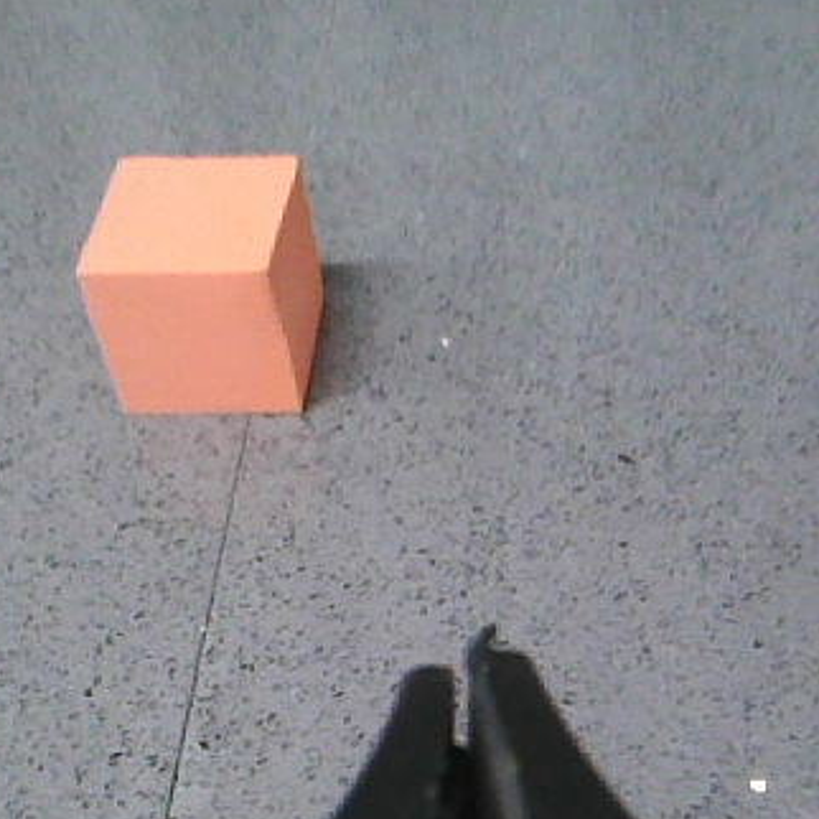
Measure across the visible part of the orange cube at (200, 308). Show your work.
Real size ≈ 8.3 cm
Edges: (200, 158), (200, 410)
Apparent size = 410 - 158 = 252 px
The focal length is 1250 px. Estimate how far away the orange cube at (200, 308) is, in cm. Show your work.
Distance = focal length · real size / apparent size = 1250 · 8.3 / 252 = 41.2 cm
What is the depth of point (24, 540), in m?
0.384
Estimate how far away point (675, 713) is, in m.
0.333
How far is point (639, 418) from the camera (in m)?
0.408
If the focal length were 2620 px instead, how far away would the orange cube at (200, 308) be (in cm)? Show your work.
Distance = focal length · real size / apparent size = 2620 · 8.3 / 252 = 86.3 cm
